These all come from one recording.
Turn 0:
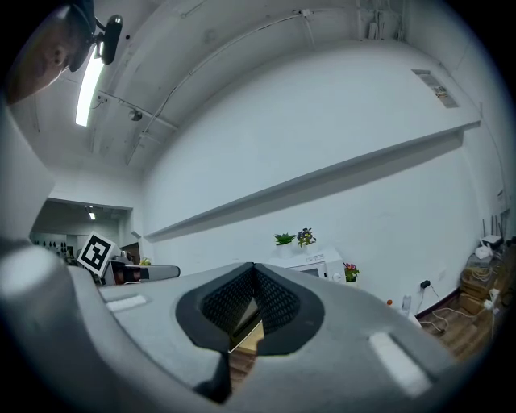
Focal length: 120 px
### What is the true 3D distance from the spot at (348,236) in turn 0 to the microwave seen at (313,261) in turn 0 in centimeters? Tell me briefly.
39.4 centimetres

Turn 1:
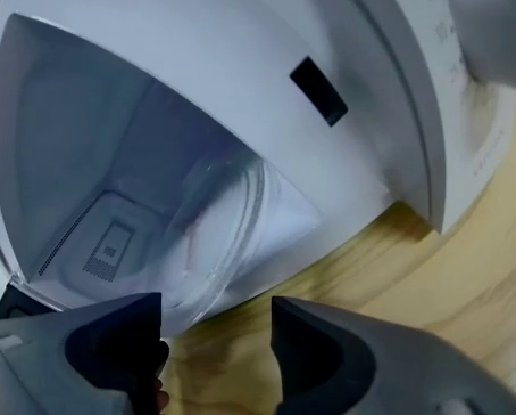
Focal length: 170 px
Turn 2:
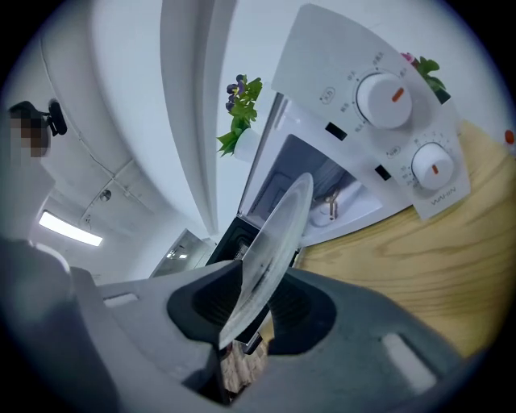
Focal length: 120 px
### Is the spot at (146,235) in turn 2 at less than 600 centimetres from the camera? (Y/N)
Y

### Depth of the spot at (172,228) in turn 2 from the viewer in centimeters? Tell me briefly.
Somewhere near 283.4 centimetres.

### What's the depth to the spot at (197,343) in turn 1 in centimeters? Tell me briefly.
16.4 centimetres.

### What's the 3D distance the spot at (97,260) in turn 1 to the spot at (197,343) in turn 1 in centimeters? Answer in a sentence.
The distance is about 22.1 centimetres.

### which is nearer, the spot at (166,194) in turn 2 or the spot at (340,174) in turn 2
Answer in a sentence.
I'd say the spot at (340,174) in turn 2.

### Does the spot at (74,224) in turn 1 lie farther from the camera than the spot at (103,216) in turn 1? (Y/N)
N

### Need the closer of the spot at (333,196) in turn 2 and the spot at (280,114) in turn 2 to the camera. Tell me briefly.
Should be the spot at (280,114) in turn 2.

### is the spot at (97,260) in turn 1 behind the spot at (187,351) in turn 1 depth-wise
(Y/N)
Y

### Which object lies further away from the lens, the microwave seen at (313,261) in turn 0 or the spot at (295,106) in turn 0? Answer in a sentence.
The spot at (295,106) in turn 0 lies farther out.

